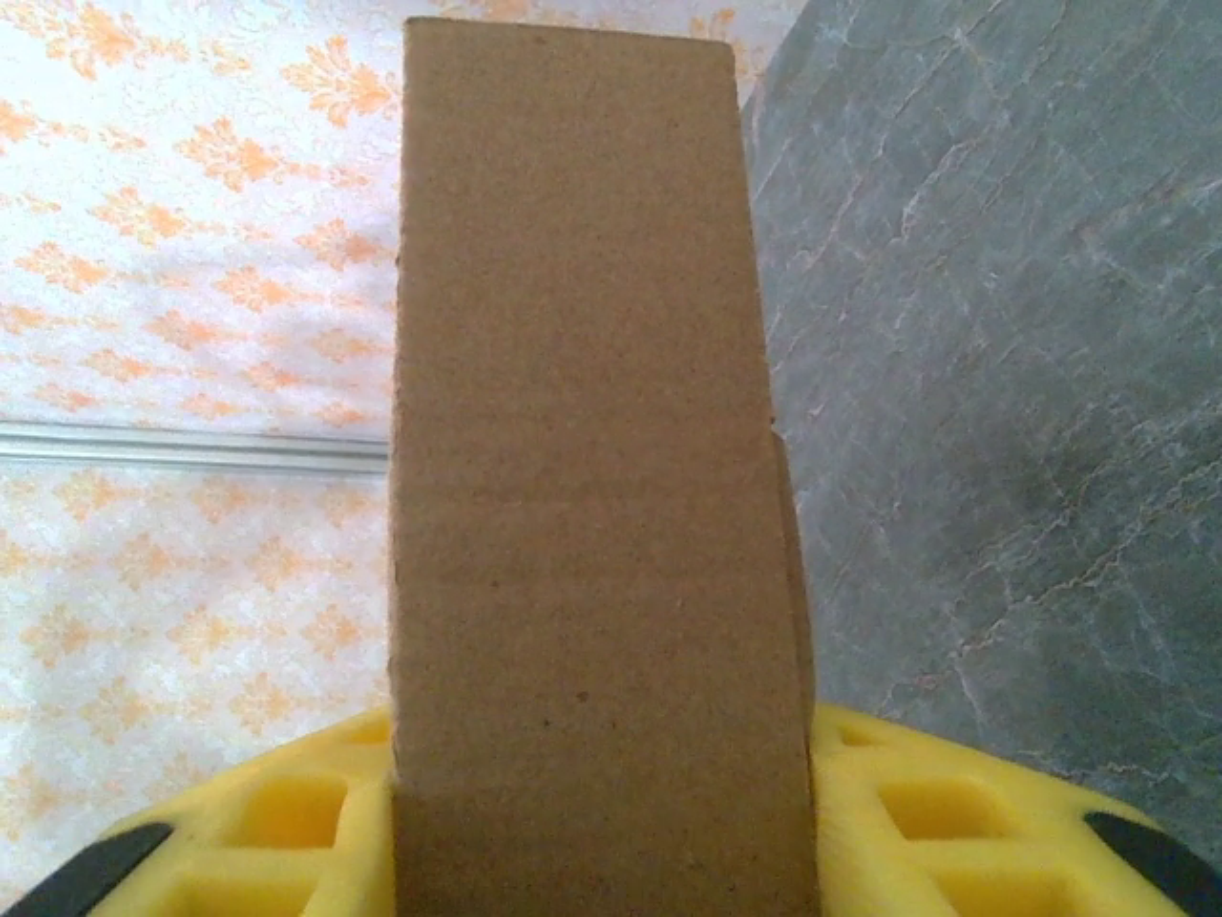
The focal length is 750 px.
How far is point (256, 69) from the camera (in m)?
0.390
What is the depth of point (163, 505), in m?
0.770
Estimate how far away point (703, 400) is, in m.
0.081
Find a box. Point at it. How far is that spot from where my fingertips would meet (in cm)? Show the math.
Where the fingertips would meet: pixel (621, 733), depth ≈ 9.3 cm
Box: pixel (600, 660), depth ≈ 7.3 cm
Ahead = object depth - fingertip depth = 7.3 - 9.3 = -2.0 cm
Right of the fingertips ≈ -0.2 cm
Down from the fingertips ≈ -1.5 cm
Total distance = sqrt(ahead^2 + right^2 + down^2) = sqrt((-2.0)^2 + (-0.2)^2 + (-1.5)^2) = 2.5 cm
